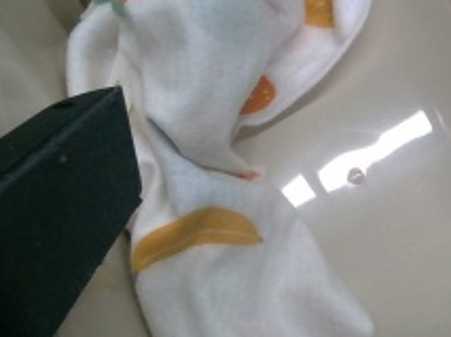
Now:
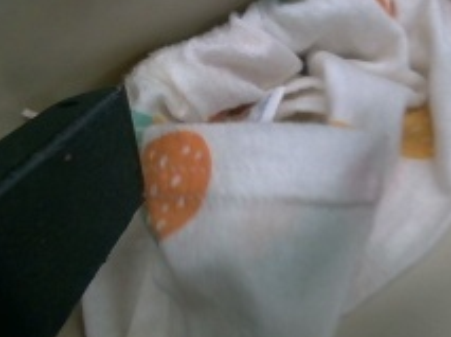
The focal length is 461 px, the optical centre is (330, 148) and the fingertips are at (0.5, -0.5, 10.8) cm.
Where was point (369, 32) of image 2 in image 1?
out of view
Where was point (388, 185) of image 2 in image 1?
[299, 42]
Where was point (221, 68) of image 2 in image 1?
out of view
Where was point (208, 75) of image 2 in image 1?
out of view
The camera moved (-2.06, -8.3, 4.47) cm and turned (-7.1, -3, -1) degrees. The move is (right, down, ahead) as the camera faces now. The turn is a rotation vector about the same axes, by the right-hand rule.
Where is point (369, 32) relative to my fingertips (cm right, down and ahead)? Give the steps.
Same point in image 1: out of view, so can't triangulate
Estimated depth ~ 13.4 cm
Right of the camera = (x - centre x) * depth / focal length = (369 - 330) * 13.4 / 461 = 1.1 cm
Down from the camera = (y - centre y) * depth / focal length = (32 - 148) * 13.4 / 461 = -3.4 cm
Offset = (right, down, depth) - fingertips = (1.1, -3.4, 13.4) - (0.5, -0.5, 10.8) = (0.6, -2.9, 2.6) cm
Would the fingertips close on that exact spot? no
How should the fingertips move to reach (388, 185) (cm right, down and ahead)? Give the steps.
Same point in image 1: (299, 42)
Lens distortion: small
Corrected for the turn = (299, 42) rotated by (7.1, 3, 1) degrees = (325, -20)
Shift in y = -20 - 185 = -205 px
Pixels from centre = -20 - 148 = -168 px
Depth = (focal length * move down - pixels from centre * move ahead) / shift = (461 * (-8.3) - (-168) * 4.47) / (-205) = (-3826.3 - (-750.96)) / (-205) = -3075.34 / (-205) = 15.0 cm
Right of the camera = (x - centre x) * depth / focal length = (388 - 330) * 15.0 / 461 = 1.9 cm
Down from the camera = (y - centre y) * depth / focal length = (185 - 148) * 15.0 / 461 = 1.2 cm
Offset = (right, down, depth) - fingertips = (1.9, 1.2, 15.0) - (0.5, -0.5, 10.8) = (1.4, 1.7, 4.2) cm
Would the fingertips close on that exact spot? no
